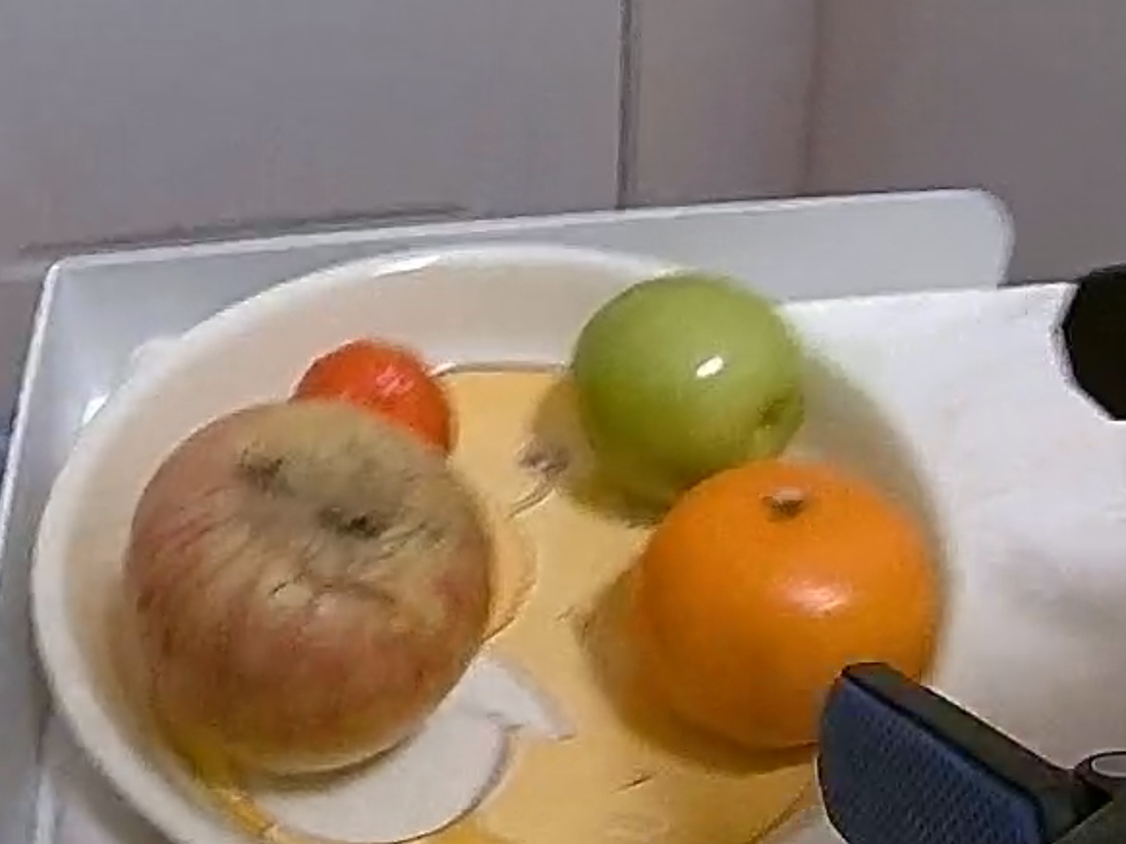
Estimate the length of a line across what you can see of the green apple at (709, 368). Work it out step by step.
Physical span ≈ 5.3 cm
Opposite edges: (581, 424), (790, 333)
Apparent span = √((790 - 581)² + (424 - 333)²) = 228 px
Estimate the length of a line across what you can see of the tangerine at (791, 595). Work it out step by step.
Physical span ≈ 5.8 cm
Opposite edges: (709, 733), (860, 481)
Apparent span = √((860 - 709)² + (733 - 481)²) = 294 px
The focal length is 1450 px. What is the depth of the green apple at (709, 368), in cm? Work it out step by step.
Depth = focal length · physical span / apparent span = 1450 · 5.3 / 228 = 33.7 cm
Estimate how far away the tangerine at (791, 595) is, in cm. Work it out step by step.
Depth = focal length · physical span / apparent span = 1450 · 5.8 / 294 = 28.6 cm
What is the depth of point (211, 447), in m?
0.27
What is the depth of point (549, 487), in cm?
34.9
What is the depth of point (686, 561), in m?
0.27
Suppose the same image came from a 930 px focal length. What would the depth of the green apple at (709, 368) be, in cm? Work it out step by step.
Depth = focal length · physical span / apparent span = 930 · 5.3 / 228 = 21.6 cm
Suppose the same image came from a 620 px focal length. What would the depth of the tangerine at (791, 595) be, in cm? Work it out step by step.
Depth = focal length · physical span / apparent span = 620 · 5.8 / 294 = 12.2 cm
